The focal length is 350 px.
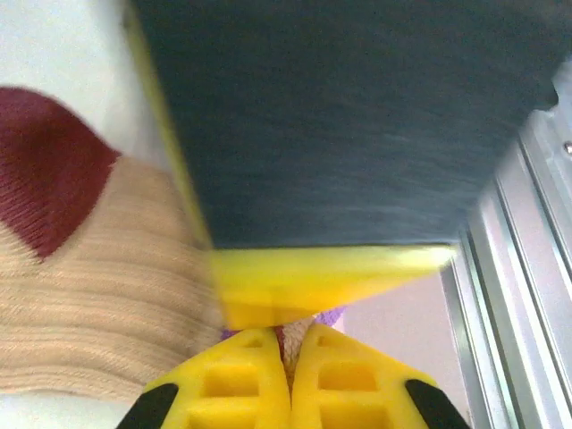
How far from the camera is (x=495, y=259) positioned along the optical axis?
167mm

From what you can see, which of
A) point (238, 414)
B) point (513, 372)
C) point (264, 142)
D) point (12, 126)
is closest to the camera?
point (264, 142)

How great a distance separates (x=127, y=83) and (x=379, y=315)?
0.148m

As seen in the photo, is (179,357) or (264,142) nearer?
(264,142)

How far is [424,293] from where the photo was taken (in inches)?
5.90

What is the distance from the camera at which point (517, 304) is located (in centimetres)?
15.9

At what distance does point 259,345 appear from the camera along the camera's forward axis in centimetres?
7.9

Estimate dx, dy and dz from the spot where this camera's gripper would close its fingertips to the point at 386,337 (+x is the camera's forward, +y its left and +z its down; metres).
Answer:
(0.044, -0.038, 0.014)

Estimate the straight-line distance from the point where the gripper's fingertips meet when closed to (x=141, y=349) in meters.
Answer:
0.047

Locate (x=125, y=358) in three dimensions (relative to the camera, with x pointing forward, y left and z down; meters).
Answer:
(0.102, 0.047, 0.043)

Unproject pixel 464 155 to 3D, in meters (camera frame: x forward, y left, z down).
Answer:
(0.043, -0.022, -0.007)

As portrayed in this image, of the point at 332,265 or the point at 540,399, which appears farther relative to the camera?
the point at 540,399

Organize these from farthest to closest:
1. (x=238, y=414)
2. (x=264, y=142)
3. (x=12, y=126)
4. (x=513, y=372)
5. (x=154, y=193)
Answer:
(x=513, y=372)
(x=154, y=193)
(x=12, y=126)
(x=238, y=414)
(x=264, y=142)

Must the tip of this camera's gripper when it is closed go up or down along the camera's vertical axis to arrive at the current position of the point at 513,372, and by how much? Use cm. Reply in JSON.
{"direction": "down", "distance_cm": 3.2}

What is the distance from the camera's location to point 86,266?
11.1cm

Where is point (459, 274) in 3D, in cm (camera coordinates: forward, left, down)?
(16.7, -8.3, 2.9)

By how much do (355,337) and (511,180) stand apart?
0.135 meters

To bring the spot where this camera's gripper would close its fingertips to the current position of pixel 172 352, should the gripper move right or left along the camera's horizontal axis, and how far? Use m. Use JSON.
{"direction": "left", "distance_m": 0.037}

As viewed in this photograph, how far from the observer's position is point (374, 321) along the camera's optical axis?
13.9 cm

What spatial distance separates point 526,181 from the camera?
199 mm

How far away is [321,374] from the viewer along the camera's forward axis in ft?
0.226

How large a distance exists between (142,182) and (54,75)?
0.070 m

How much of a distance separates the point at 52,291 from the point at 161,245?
1.35 inches

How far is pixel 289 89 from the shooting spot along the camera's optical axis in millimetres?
34

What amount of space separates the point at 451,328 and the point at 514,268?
0.164 ft

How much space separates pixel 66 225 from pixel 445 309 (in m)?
0.148

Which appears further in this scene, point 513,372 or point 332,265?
point 513,372
